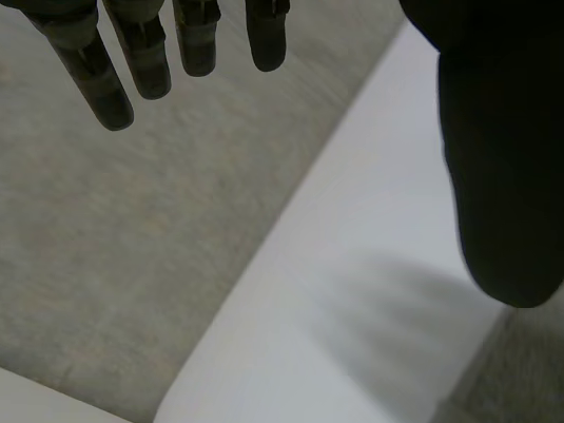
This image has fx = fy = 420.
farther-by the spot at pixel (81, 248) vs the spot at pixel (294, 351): 15.8 cm
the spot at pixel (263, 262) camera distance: 58.2 cm
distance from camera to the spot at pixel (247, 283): 58.5 cm
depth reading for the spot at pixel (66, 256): 54.3 cm
